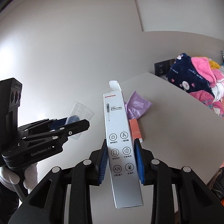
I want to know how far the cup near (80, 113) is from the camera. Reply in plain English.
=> The distance from the camera to the cup near (80, 113) comes out to 7.4 inches.
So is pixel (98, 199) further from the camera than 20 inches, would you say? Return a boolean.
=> false
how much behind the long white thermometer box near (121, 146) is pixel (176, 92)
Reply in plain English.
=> The camera's distance to pixel (176, 92) is greater than its distance to the long white thermometer box near (121, 146) by 9.3 inches.
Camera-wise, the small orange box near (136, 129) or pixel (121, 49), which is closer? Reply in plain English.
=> Between the small orange box near (136, 129) and pixel (121, 49), the one more in the foreground is the small orange box near (136, 129).
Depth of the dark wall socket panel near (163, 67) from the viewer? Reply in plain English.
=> The camera is separated from the dark wall socket panel near (163, 67) by 20.0 inches.
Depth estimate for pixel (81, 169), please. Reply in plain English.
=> Along the camera's viewing axis, pixel (81, 169) is 2.7 inches out.
